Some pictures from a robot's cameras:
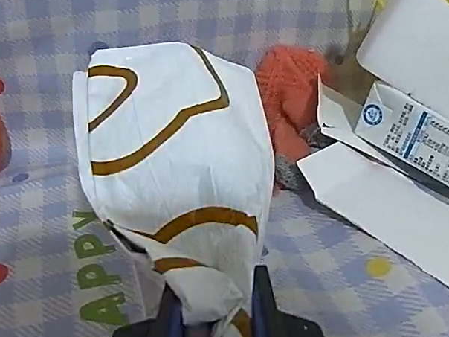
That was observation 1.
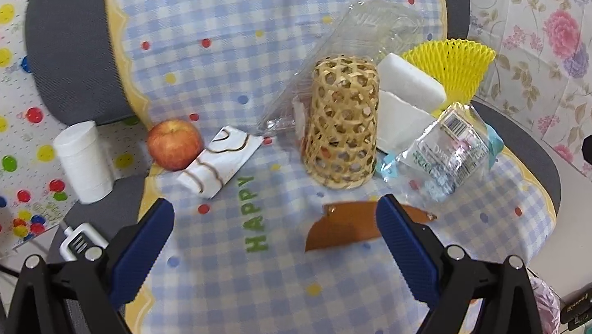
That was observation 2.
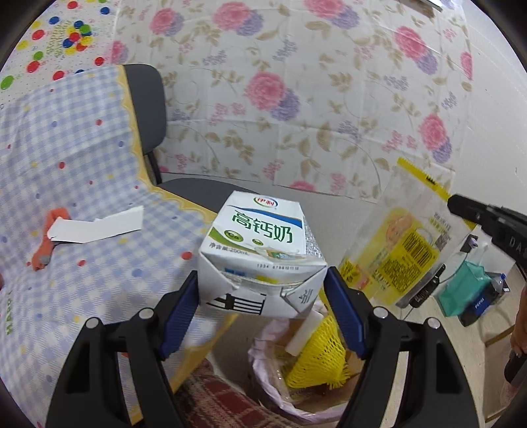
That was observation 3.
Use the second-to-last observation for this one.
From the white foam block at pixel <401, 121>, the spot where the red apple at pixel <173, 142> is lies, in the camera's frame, 0.296 meters left, 0.026 meters down and 0.045 meters forward.
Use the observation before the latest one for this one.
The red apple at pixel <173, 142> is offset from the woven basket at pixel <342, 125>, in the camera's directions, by 0.205 meters left, 0.020 meters down and 0.090 meters forward.
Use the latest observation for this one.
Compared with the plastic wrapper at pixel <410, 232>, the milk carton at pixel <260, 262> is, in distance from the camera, closer.
